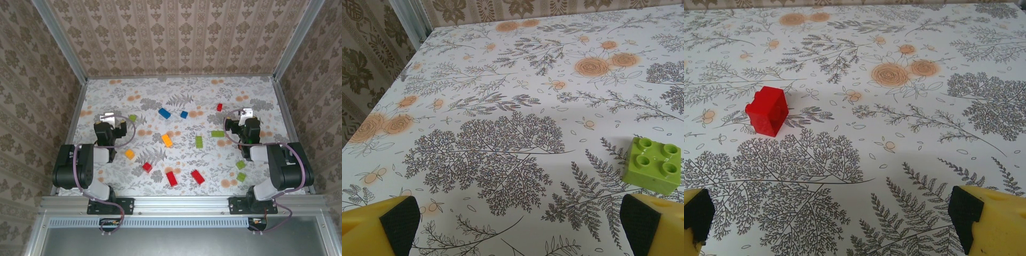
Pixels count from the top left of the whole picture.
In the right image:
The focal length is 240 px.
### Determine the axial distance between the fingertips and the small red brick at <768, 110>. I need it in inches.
4.3 in.

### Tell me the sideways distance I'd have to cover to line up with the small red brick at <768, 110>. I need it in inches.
Left 2.0 in.

